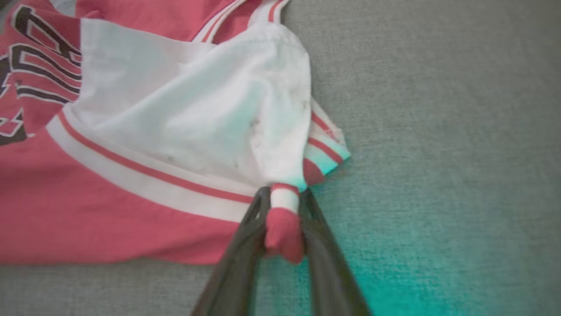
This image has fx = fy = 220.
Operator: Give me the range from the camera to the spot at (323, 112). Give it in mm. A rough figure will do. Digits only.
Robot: 110
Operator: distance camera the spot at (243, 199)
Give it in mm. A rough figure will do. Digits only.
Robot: 98
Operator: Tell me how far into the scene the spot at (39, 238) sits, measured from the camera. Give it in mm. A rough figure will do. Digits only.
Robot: 96
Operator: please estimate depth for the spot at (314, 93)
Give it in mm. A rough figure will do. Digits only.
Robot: 121
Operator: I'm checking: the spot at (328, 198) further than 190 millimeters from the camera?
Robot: Nope.
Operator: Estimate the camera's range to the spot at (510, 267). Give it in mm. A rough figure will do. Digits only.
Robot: 80
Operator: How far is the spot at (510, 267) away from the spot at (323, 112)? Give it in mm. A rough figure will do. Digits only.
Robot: 101
